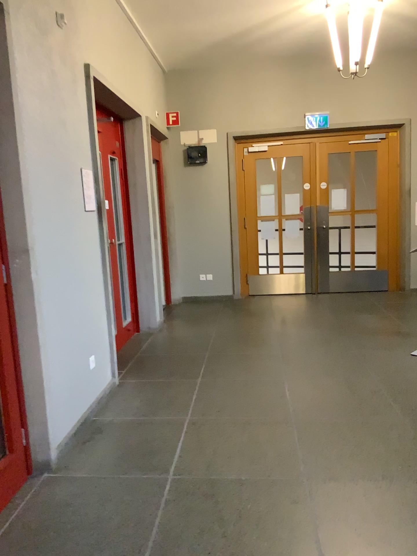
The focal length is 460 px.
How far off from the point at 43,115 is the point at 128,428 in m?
1.97

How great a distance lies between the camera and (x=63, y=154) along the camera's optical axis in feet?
9.50

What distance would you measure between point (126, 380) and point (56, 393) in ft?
3.85

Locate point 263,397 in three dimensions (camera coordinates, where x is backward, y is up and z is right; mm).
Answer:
(-3348, -910, 400)

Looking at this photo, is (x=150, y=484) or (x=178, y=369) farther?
(x=178, y=369)

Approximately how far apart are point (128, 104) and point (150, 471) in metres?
3.47

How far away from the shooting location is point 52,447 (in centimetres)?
257

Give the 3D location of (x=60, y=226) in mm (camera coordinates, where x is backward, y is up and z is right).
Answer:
(-2834, 282, -900)

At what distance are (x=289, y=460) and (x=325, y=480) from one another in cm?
25

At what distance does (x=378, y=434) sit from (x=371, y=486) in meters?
0.55

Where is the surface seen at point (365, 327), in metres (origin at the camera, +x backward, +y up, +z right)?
(-4.91, -0.60, 1.67)

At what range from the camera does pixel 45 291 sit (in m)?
2.56

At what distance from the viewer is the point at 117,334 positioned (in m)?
4.59

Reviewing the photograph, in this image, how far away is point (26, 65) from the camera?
2436 mm

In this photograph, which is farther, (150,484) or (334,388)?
(334,388)

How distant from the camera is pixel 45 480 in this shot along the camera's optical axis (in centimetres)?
243

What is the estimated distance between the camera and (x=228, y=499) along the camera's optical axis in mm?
2199

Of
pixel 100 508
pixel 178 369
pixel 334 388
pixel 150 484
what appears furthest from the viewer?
pixel 178 369

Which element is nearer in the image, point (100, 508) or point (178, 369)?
point (100, 508)

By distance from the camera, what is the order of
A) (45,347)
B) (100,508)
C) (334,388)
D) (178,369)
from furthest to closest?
(178,369), (334,388), (45,347), (100,508)

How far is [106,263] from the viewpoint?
3.87 m

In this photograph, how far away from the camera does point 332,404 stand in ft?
10.5

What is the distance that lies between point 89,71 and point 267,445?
292 cm
